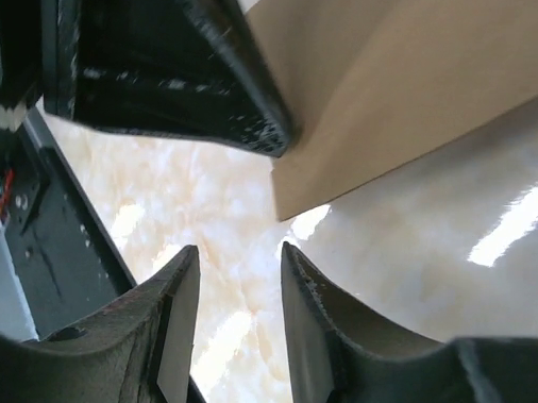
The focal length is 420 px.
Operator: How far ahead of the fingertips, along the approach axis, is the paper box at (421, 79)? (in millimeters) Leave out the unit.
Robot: 40
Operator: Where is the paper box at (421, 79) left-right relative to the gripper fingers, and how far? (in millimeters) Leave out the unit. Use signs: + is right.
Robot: 61
